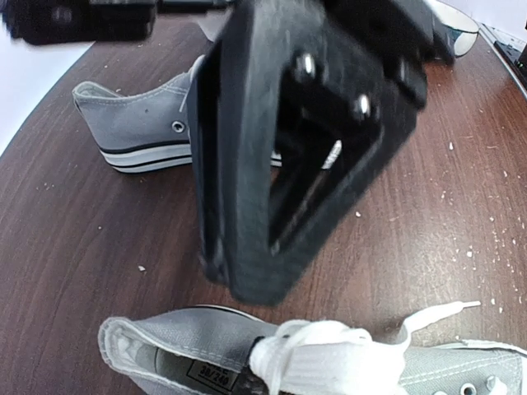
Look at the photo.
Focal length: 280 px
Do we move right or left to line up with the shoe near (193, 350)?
left
